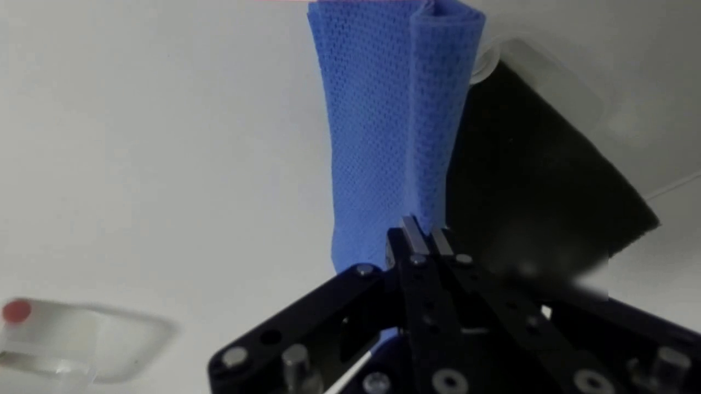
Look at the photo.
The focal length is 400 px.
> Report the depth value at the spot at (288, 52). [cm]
24.5
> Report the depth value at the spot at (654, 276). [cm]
45.5
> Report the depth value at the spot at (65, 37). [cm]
21.7
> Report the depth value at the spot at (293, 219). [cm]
34.7
